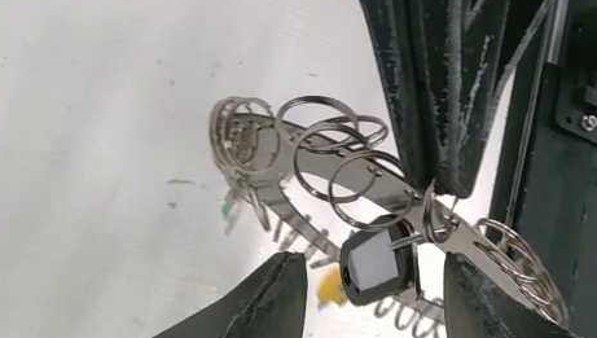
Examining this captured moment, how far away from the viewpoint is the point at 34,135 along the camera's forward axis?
0.379 m

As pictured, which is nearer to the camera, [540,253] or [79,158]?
[79,158]

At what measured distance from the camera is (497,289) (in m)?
0.108

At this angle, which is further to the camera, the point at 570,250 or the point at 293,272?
the point at 570,250

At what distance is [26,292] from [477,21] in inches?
12.93

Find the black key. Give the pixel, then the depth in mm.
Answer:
(377, 264), 144 mm

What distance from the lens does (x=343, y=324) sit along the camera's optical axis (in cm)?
39.2

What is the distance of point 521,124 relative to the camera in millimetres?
477

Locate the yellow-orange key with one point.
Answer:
(332,289)

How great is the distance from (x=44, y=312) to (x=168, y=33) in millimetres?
200

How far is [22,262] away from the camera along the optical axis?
36.0 centimetres

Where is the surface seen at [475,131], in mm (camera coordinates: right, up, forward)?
(39, 8, 121)

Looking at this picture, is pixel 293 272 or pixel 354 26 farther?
pixel 354 26

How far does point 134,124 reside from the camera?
394 millimetres

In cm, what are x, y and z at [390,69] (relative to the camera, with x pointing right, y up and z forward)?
(1.9, 2.0, 11.5)

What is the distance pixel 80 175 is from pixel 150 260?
70 millimetres

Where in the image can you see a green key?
(227, 213)

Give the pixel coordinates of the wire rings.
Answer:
(325, 128)

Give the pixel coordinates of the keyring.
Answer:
[332, 181]

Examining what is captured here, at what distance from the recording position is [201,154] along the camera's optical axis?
39.8 centimetres

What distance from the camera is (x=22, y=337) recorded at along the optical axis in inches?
13.77

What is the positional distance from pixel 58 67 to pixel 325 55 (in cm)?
18.3
